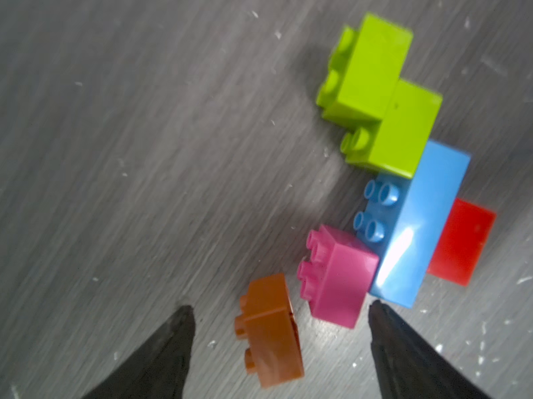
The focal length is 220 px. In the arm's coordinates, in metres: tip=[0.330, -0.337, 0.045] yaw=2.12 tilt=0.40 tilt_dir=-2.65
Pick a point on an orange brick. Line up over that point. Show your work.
Orange brick: at (270, 331)
Going straight down, the gripper lands at: (277, 319)
Error right in the picture ≈ -0.003 m
Error up in the picture ≈ -0.002 m
Picture right, in the arm's axes = (cos(yaw), sin(yaw)) = (cos(2.12), sin(2.12)) = (-0.522, 0.853)
Picture up, in the arm's axes = (-sin(yaw), cos(yaw)) = (-0.853, -0.522)
Move = error right × picture right + error up × picture up = -0.003 × (-0.522, 0.853) + (-0.002) × (-0.853, -0.522) = (0.003, -0.002) m
Target = tip + move = (0.330, -0.337) + (0.003, -0.002) = (0.333, -0.339) m
Length of the move = √(0.003² + (-0.002)²) = 0.004 m
Lined up already (within 0.02 m)? 0.004 < 0.02, so yes
